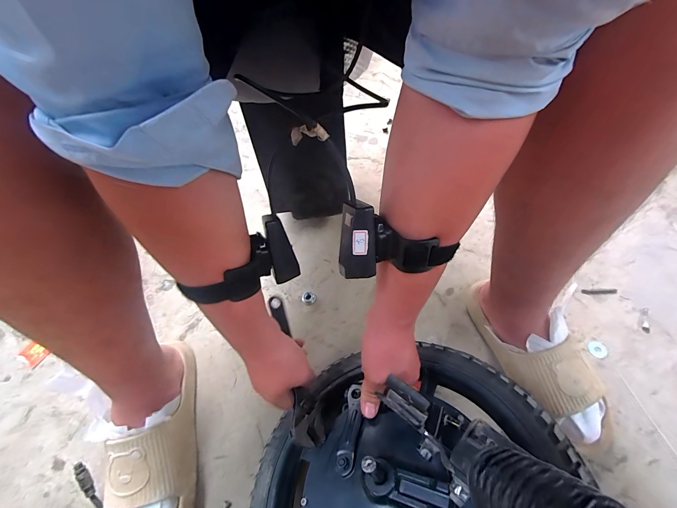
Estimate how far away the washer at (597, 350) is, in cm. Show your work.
Edge pixels: (587, 349), (607, 349)
Actual span ≈ 3.5 cm
Span in pixels = 607 - 587 = 20 px
Focal length ≈ 300 px
Depth = focal length * actual span / span in pixels = 300 * 3.5 / 20 = 52.5 cm
